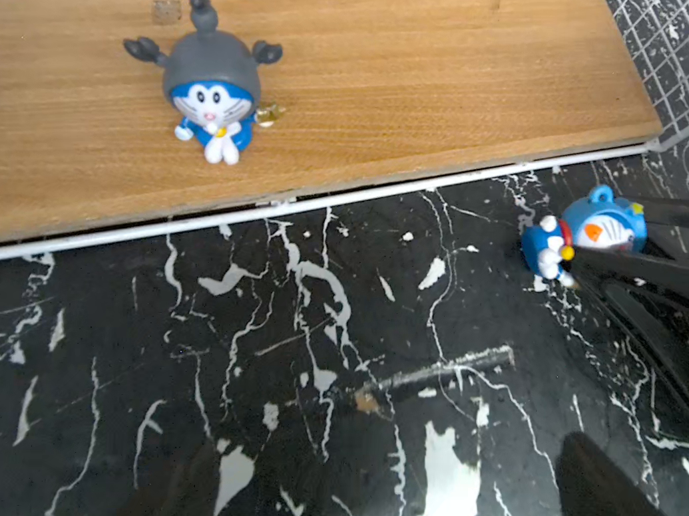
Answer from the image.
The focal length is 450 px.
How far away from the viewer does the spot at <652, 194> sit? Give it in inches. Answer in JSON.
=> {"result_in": 8.0}
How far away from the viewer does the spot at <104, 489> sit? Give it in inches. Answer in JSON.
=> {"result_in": 6.1}
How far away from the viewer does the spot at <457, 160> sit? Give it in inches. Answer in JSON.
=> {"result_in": 7.1}
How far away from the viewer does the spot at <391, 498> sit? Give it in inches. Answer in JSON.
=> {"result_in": 6.4}
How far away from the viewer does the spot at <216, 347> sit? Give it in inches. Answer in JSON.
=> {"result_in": 6.6}
